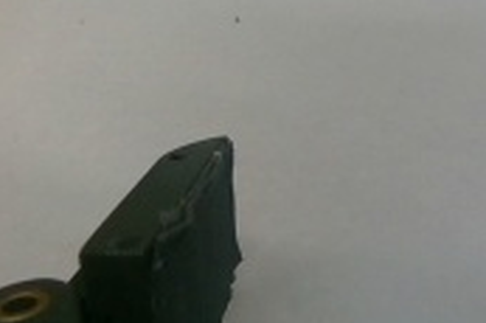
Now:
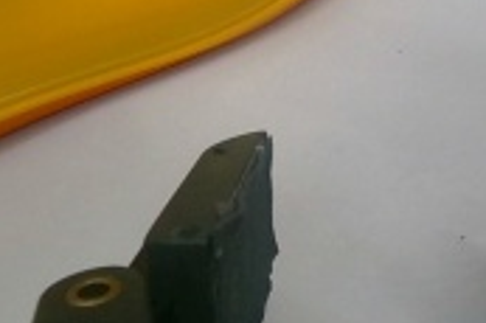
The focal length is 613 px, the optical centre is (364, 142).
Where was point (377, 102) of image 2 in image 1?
[48, 84]
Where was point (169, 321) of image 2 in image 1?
on the gripper
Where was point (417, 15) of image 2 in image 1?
out of view
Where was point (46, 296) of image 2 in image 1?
on the gripper
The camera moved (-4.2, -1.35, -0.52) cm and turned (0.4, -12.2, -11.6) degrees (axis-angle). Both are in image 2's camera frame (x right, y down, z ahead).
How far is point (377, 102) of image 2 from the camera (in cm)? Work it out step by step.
Same point in image 1: (48, 84)
Lens distortion: small
Corrected for the turn = (48, 84) rotated by (-0.4, 12.2, 11.6) degrees = (214, 48)
Shift in x = 214 − 377 = -163 px
Pixels from centre = 214 − 364 = -150 px
Depth = (focal length × move right − pixels from centre × move ahead) ÷ shift = (613 × (-4.2) − (-150) × (-0.52)) ÷ (-163) = (-2574.6 − 78) ÷ (-163) = -2652.6 ÷ (-163) = 16.3 cm
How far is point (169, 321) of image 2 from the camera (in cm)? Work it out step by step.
Same point in image 1: it moves with the camera, so can't triangulate
Depth ≈ 6.8 cm
